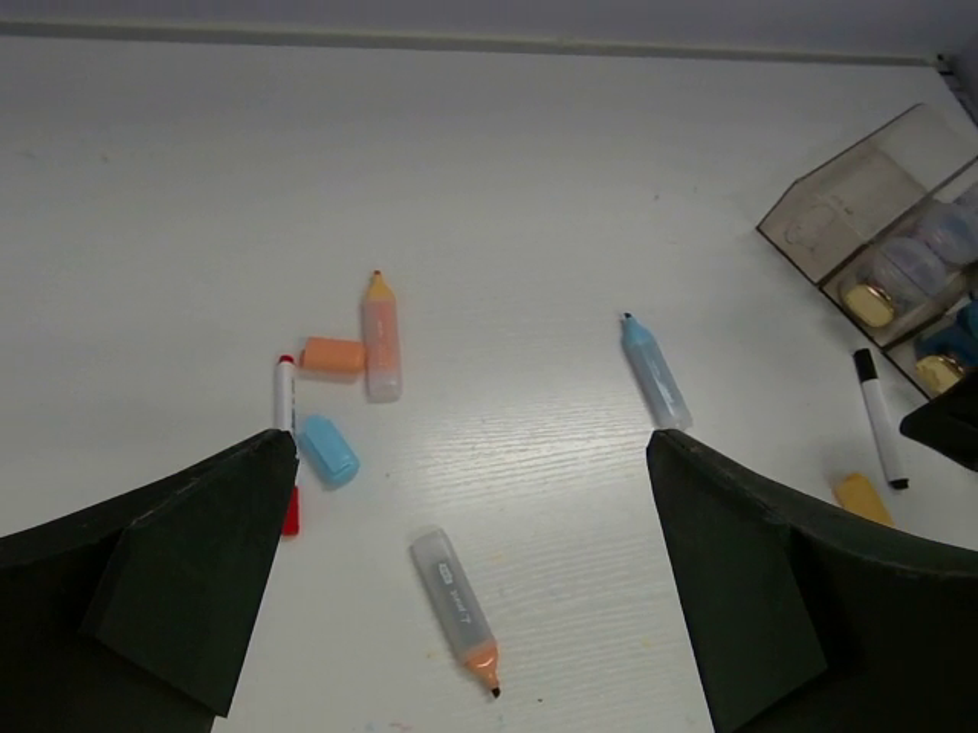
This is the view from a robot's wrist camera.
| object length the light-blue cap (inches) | 2 |
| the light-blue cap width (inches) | 1 |
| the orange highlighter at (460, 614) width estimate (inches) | 1 |
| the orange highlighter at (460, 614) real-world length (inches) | 4 |
